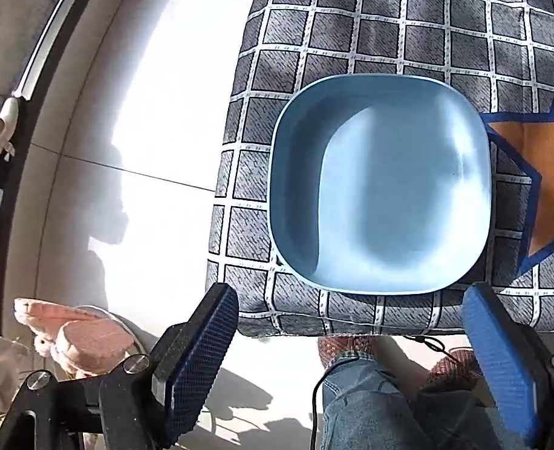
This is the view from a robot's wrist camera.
| blue square plate position in the image | column 380, row 184 |
